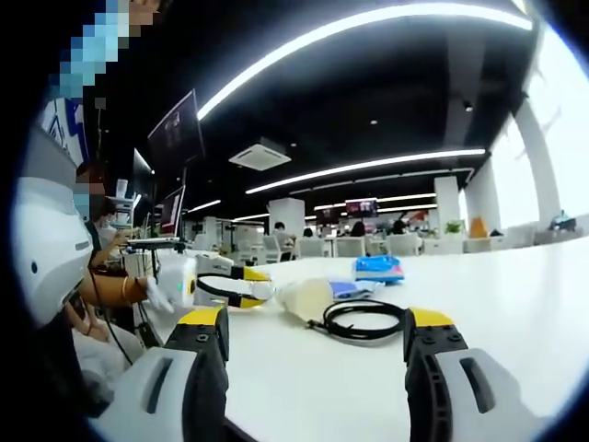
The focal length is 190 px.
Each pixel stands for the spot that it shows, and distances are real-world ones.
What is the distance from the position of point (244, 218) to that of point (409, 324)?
17.448 ft

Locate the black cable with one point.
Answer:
(363,320)

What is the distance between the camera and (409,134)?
10.009 feet

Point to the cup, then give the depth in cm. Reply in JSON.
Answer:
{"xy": [306, 296], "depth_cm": 28.1}

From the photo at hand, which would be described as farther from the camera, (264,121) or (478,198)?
(478,198)

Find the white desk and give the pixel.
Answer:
(515, 304)

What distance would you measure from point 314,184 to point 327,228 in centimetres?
135.8

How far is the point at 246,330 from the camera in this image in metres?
0.244

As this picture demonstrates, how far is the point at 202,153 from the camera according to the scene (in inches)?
29.56

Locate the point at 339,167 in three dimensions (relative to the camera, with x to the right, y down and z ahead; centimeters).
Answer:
(56.7, -125.5, 418.5)

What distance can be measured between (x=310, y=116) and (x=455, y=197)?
13.185ft

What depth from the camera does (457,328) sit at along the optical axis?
7.08 inches

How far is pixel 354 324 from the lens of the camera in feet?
0.860

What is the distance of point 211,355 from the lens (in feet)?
0.200

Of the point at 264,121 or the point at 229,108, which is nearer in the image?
the point at 229,108

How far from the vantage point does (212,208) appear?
5.110 meters

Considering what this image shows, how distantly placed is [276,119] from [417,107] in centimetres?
223.1

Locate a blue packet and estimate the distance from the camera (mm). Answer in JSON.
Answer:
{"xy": [378, 268], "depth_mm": 486}

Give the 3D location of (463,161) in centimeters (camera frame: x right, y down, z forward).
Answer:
(365.9, -152.0, 356.2)

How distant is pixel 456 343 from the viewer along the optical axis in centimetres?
5.8

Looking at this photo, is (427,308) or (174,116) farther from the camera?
(174,116)
